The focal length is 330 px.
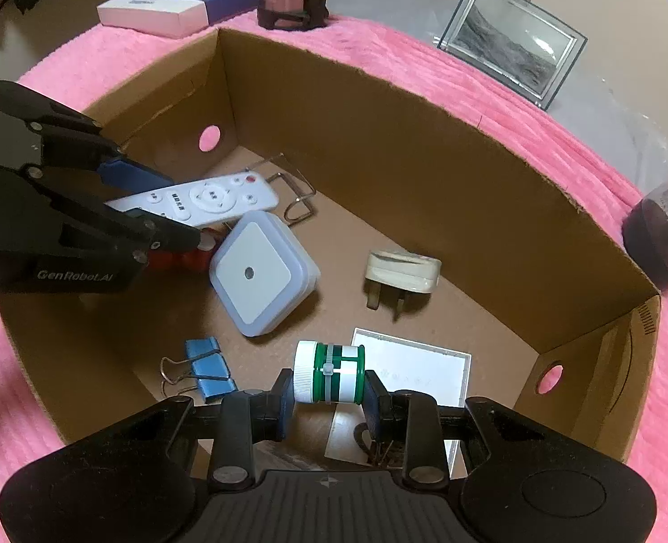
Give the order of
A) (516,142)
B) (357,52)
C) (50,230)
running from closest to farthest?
1. (50,230)
2. (516,142)
3. (357,52)

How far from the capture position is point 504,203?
0.533ft

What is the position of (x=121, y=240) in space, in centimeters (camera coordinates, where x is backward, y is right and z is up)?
(-11.2, -8.3, 1.4)

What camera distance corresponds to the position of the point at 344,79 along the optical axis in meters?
0.170

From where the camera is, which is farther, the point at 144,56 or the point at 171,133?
the point at 144,56

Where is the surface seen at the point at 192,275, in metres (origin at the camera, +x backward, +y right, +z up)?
(-0.238, -0.106, -0.002)

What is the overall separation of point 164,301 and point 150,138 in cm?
12.2

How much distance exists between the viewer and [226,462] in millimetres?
57

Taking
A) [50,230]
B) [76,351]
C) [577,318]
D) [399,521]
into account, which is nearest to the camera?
[399,521]

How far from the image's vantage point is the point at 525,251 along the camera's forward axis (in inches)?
6.82

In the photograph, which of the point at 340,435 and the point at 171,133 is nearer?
the point at 340,435

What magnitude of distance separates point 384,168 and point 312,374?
0.137 meters

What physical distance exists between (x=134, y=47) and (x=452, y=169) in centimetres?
57.6

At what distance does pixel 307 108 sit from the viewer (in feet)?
0.677

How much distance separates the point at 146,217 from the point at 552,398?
251 mm

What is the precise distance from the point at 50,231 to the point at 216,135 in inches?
8.47

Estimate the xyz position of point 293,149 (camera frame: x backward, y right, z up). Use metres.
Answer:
(-0.254, -0.032, 0.097)

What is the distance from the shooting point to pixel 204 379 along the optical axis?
0.198m

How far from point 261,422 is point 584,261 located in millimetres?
173

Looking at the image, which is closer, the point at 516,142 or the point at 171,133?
the point at 171,133

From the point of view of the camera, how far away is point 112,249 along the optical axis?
0.340 ft

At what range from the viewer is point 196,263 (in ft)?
0.716

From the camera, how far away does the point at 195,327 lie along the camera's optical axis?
0.725 ft
